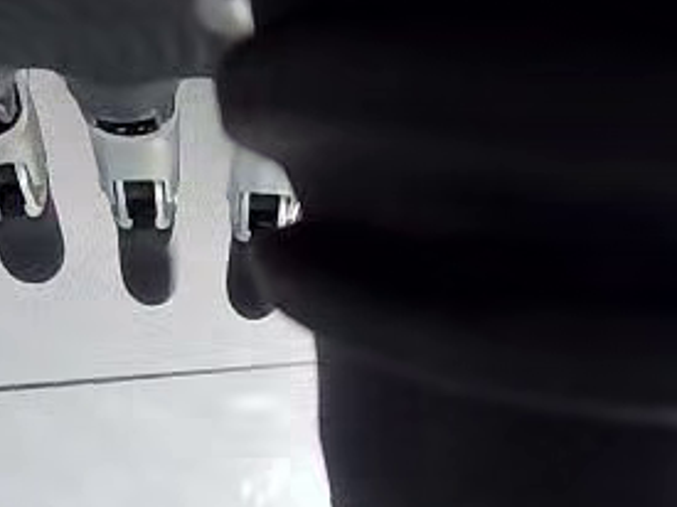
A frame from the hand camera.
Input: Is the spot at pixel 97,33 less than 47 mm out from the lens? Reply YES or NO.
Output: NO
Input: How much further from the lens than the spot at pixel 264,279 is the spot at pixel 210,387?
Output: 821 mm
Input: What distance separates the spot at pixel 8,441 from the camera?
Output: 623 mm
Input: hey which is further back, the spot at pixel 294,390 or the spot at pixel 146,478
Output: The spot at pixel 294,390
